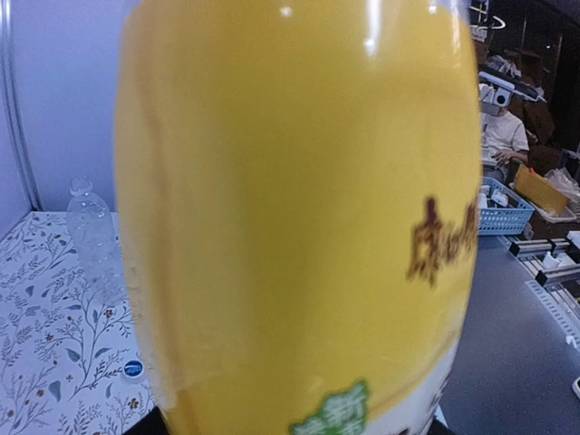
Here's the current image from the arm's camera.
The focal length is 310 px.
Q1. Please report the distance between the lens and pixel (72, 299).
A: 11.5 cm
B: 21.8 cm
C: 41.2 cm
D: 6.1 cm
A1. C

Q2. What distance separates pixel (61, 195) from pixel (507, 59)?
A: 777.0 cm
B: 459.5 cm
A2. B

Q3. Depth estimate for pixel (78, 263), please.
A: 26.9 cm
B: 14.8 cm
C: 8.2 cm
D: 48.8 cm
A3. D

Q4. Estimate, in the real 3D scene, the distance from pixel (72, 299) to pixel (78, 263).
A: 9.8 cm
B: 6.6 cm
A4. A

